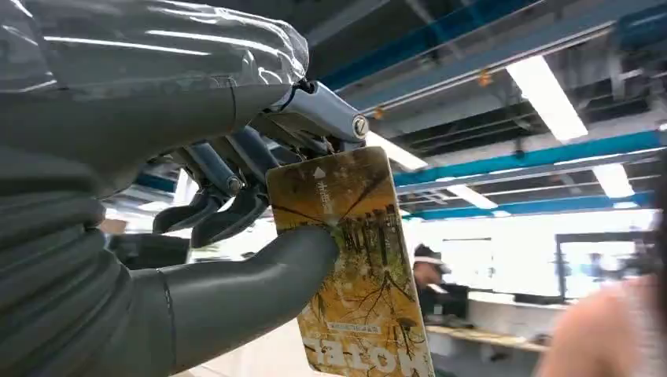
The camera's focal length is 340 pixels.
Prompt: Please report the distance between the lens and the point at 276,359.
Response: Roughly 44.2 centimetres.

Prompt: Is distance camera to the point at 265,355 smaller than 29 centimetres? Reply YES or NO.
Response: NO.

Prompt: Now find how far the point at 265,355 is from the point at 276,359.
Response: Roughly 1.6 centimetres.

